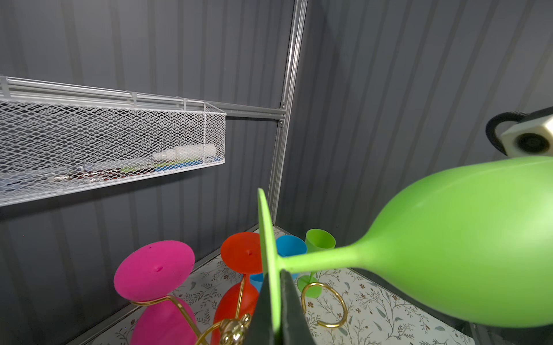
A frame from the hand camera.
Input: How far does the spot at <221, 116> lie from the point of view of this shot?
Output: 40.5 centimeters.
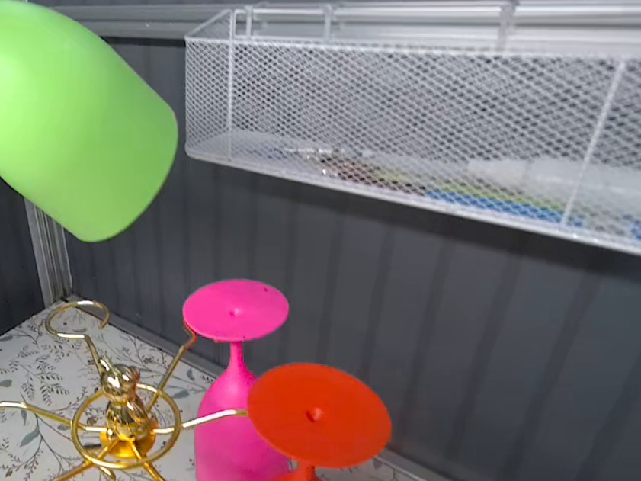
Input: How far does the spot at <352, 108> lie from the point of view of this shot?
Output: 48.2 centimeters.
